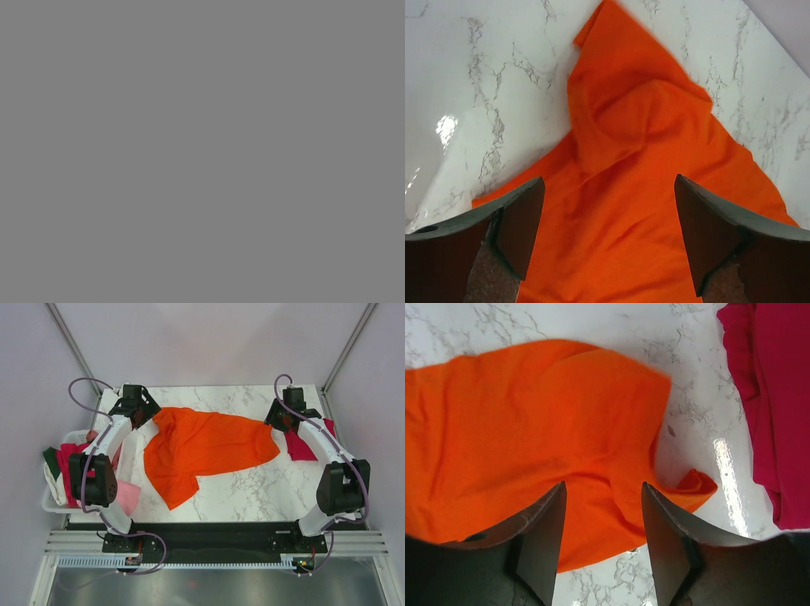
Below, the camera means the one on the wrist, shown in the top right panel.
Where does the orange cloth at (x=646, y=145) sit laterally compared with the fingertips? right: 4 centimeters
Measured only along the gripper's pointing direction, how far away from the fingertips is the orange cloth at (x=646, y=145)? ~12 centimeters
